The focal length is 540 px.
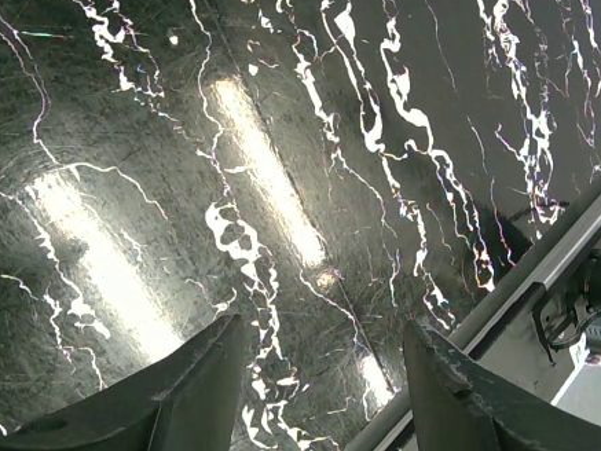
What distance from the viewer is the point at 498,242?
468 millimetres

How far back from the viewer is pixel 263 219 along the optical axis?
0.331 meters

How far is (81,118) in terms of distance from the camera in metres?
0.271

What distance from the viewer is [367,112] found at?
0.375 meters

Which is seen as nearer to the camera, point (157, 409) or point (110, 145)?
point (157, 409)

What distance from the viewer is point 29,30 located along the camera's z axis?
257 mm

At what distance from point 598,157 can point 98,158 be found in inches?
20.12

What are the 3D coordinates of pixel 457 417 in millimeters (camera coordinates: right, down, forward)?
(27, 33, 88)

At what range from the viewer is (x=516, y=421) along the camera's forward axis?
7.4 centimetres

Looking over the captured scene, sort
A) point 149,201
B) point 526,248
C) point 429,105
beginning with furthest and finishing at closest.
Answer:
1. point 526,248
2. point 429,105
3. point 149,201

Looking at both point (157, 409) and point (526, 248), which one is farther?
point (526, 248)

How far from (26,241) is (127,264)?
1.91 inches

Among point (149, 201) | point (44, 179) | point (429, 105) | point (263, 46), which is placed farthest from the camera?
point (429, 105)

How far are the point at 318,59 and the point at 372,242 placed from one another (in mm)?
129

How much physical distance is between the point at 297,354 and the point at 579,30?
1.412 feet

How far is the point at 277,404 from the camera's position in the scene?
0.343m

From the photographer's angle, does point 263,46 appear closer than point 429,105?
Yes

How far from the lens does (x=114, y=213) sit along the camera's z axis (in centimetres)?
28.2

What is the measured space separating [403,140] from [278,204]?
0.117 m

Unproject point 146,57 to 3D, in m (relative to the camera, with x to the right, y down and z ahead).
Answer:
(-0.080, -0.087, 0.288)

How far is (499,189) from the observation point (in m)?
0.465

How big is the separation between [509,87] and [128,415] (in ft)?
1.522

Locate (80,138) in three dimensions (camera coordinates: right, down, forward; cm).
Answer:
(-10.8, -4.2, 27.1)
